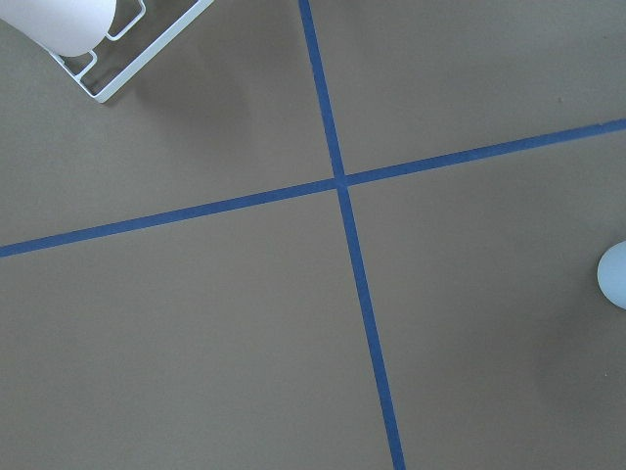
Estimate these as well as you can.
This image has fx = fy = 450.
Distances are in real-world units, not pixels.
- Euclidean distance the spot at (99,212) to the spot at (8,209): 0.088m.
- distance the spot at (592,115) to the spot at (357,209): 0.223m.
- the spot at (365,50) depth value: 0.416m.
